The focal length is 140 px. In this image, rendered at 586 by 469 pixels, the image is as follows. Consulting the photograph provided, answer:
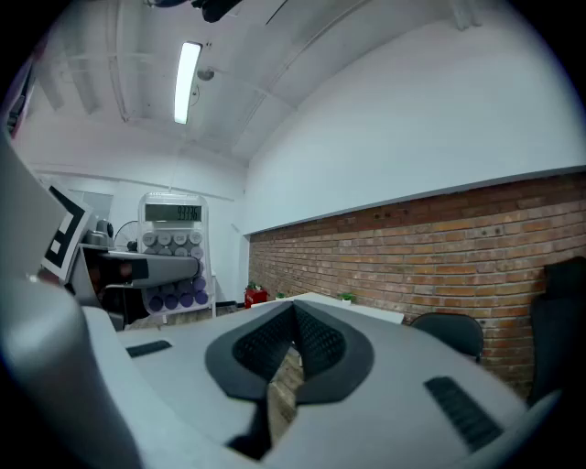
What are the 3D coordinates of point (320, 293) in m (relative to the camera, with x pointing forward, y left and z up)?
(1.153, -0.237, -0.537)

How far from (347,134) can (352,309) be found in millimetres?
1288

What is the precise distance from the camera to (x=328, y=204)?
102.3 centimetres

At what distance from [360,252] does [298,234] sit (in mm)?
720

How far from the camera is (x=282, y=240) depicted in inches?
67.64

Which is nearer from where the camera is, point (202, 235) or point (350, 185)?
point (202, 235)

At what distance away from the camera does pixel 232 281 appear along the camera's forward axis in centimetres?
242.1

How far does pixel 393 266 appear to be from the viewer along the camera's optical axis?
2.400 feet

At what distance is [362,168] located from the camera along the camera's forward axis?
32.08 inches

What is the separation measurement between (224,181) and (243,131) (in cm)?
102.2

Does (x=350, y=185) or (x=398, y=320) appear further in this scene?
(x=350, y=185)

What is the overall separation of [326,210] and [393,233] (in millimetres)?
496

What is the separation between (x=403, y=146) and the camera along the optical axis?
1.947 ft

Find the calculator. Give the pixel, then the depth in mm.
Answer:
(174, 212), 141 mm

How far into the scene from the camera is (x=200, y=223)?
0.163 m

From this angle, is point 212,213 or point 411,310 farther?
point 212,213

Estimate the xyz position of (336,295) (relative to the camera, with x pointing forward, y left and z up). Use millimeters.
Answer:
(1021, -345, -499)

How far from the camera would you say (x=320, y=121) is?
1168mm
